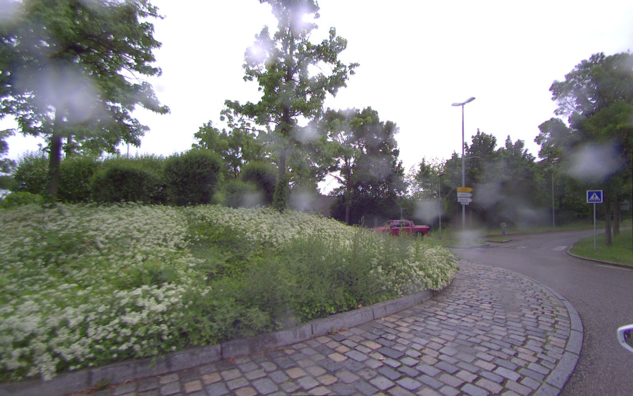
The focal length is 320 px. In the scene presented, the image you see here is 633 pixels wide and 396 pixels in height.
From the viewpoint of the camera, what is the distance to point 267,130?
395 inches

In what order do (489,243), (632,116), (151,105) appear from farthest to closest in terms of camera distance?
1. (489,243)
2. (632,116)
3. (151,105)

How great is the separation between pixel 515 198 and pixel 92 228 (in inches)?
1828

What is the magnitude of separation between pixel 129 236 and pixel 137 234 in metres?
0.13

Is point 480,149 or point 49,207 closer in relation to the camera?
point 49,207

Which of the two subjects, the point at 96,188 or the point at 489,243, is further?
the point at 489,243

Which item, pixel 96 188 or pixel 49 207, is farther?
pixel 96 188

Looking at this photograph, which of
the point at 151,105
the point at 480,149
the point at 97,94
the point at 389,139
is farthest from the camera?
the point at 480,149

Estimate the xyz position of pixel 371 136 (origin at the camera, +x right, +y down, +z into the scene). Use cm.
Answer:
(431, -506, 2691)

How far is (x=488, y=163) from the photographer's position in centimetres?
3589

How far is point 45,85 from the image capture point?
18.4 feet

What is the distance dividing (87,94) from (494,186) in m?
39.2

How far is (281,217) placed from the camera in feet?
26.6

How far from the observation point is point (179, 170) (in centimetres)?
992

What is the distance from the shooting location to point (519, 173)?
1536 inches

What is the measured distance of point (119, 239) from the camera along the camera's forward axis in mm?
4525

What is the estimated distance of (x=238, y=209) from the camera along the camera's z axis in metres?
8.04

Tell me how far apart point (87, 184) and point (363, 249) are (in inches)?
313

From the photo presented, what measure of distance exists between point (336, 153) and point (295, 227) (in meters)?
3.17

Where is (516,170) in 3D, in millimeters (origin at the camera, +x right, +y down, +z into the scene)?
(23605, -3470, 38738)

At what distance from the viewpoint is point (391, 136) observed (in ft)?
99.5

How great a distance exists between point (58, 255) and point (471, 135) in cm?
4019

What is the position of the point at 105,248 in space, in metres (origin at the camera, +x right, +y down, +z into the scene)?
(-3.14, 0.68, 4.77)
